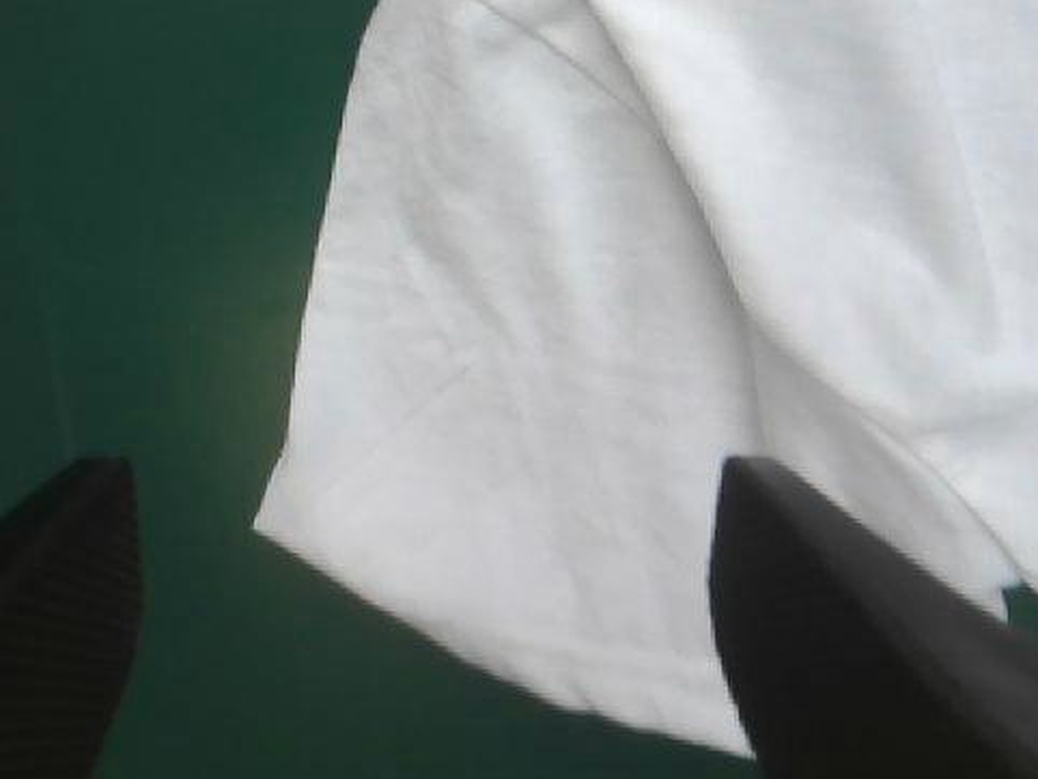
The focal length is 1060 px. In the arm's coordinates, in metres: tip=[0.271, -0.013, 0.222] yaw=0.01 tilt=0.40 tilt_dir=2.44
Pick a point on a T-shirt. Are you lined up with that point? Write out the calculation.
T-shirt: pixel (728, 149)
Where the gripper would land: (611, 319)
Gap right in the image: about 0.027 m
Gap up in the image: about 0.040 m
Image right, in the arm's axes = (cos(yaw), sin(yaw)) = (cos(0.01), sin(0.01)) = (1.000, 0.010)
Image up, in the arm's axes = (-sin(yaw), cos(yaw)) = (-0.010, 1.000)
Move = gap right * image right + gap up * image up = 0.027 * (1.000, 0.010) + 0.040 * (-0.010, 1.000) = (0.027, 0.040) m
New position = tip + move = (0.271, -0.013) + (0.027, 0.040) = (0.298, 0.027) m
Distance to move = sqrt(0.027^2 + 0.040^2) = 0.048 m
Lined up (within 0.02 m)? 0.048 >= 0.02, so no
